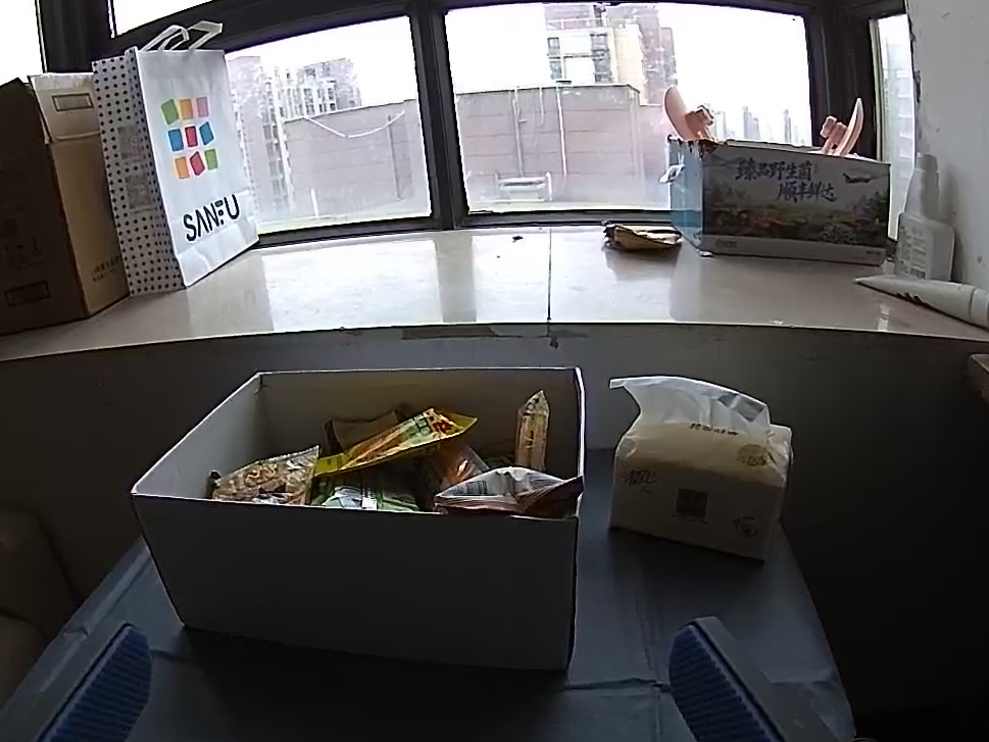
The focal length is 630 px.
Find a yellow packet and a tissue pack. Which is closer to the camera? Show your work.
Yellow packet: pixel (412, 437), depth ≈ 48.4 cm
Tissue pack: pixel (701, 470), depth ≈ 42.5 cm
Depths: 42.5 < 48.4
Answer: tissue pack
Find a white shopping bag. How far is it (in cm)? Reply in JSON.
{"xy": [174, 161], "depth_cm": 88.6}
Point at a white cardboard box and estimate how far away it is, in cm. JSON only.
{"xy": [468, 589], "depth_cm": 35.6}
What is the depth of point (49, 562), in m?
0.89
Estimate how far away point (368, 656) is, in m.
0.41
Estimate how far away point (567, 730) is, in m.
0.33
